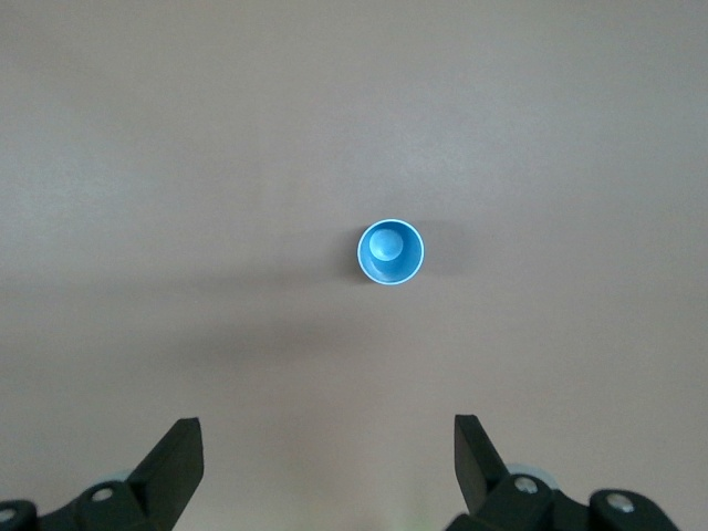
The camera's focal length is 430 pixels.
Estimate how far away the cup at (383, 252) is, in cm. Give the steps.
Physical size ≈ 8.9 cm
Edge pixels: (357, 252), (423, 252)
Size in pixels = 423 − 357 = 66 px
Depth = focal length × physical size / size in pixels = 430 × 8.9 / 66 = 58.0 cm
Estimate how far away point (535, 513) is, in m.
0.09
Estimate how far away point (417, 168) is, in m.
0.59
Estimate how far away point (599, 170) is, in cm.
58.6
